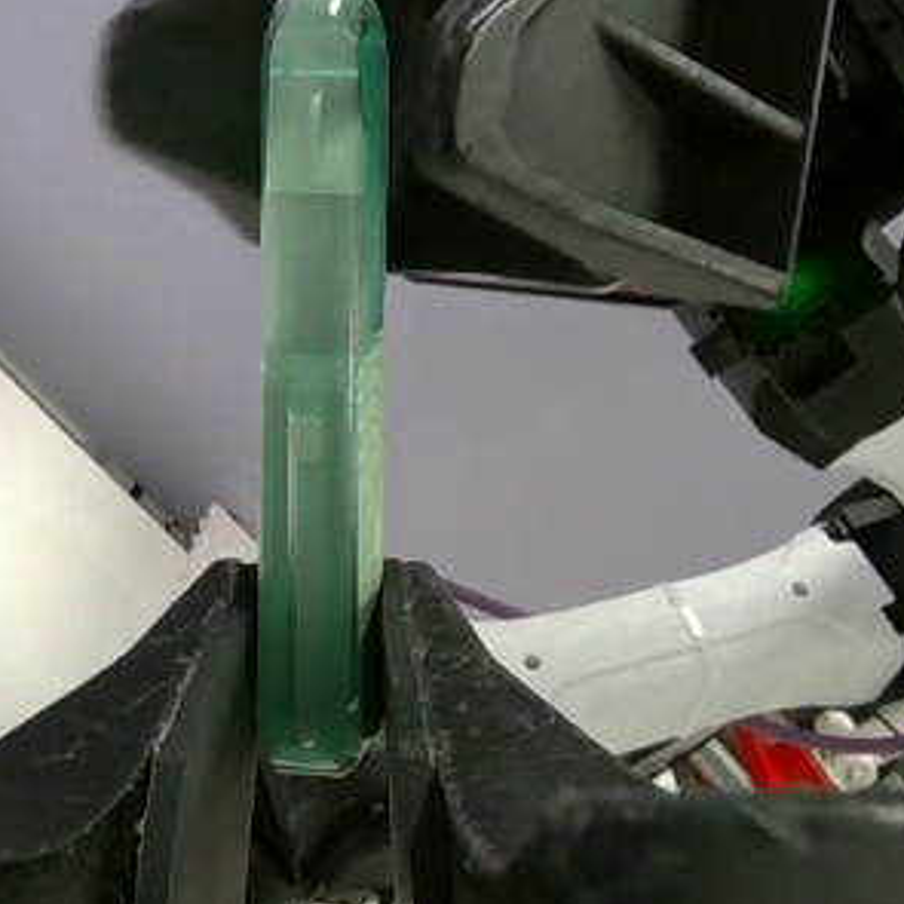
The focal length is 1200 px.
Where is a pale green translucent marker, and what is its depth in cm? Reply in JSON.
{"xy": [329, 139], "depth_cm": 12.8}
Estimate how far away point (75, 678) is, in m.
0.54
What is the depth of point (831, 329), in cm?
28.5
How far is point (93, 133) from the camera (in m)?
0.67
